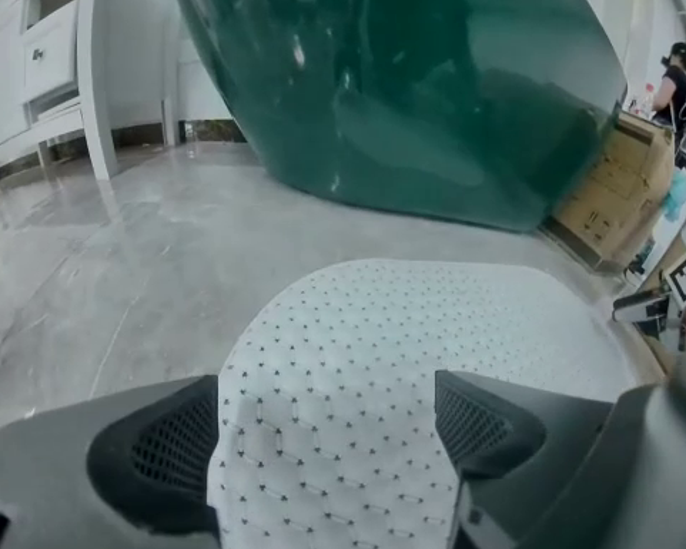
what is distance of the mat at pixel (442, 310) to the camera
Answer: 233 millimeters
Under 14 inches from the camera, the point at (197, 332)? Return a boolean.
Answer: True
